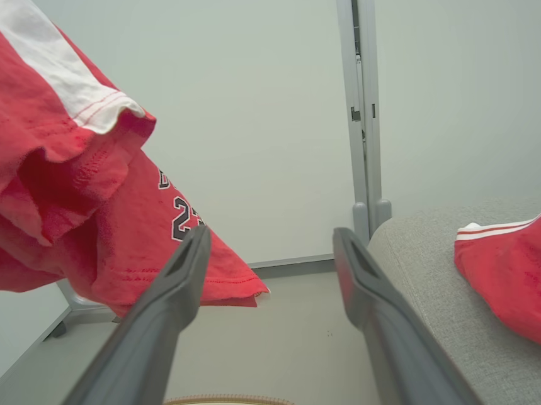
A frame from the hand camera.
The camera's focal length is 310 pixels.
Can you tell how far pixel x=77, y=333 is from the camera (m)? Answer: around 0.920 metres
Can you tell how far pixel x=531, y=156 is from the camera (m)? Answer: around 0.797 metres
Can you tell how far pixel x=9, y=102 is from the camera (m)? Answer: around 0.118 metres
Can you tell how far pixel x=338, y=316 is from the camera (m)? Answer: around 0.804 metres
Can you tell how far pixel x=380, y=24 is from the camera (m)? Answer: around 0.724 metres
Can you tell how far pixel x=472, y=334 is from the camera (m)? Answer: around 0.292 metres
